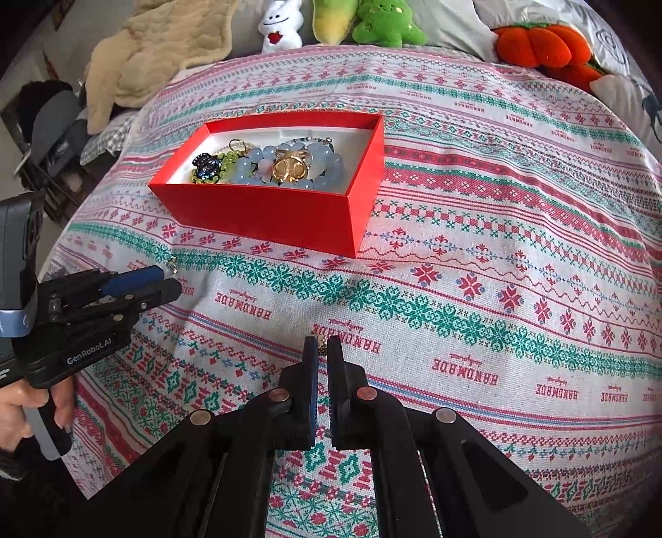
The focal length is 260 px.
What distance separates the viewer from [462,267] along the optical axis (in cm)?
14.3

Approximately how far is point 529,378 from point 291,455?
14.4 centimetres

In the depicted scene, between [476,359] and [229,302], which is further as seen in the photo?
[229,302]

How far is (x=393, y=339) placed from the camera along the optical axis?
135 mm

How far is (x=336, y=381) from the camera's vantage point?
0.290ft

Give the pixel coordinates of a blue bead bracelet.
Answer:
(327, 166)

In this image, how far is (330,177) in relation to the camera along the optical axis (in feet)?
0.52

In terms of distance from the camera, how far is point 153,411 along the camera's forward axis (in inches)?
5.13

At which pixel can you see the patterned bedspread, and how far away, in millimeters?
(517, 232), 145 millimeters

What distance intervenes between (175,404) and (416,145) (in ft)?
0.94

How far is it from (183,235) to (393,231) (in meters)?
0.19

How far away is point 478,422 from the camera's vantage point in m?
0.10

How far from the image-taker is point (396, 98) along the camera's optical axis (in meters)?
0.25

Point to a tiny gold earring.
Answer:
[322, 346]

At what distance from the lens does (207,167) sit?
0.18 m

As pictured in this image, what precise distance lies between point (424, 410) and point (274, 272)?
0.410 ft

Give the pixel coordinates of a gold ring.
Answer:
(292, 168)

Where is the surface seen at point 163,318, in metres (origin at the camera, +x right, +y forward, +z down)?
(-0.127, 0.171, 0.031)

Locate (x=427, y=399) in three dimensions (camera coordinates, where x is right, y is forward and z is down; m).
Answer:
(0.055, 0.117, 0.064)

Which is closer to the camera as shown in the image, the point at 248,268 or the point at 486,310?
the point at 486,310
